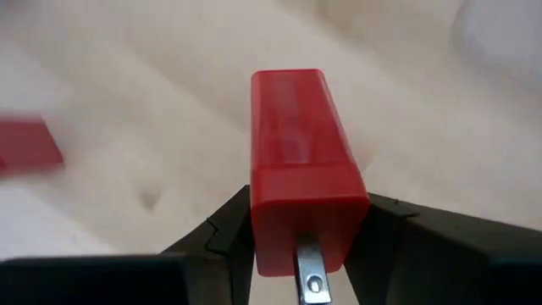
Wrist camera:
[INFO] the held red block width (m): 0.029
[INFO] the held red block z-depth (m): 0.074
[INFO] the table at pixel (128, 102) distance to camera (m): 0.213
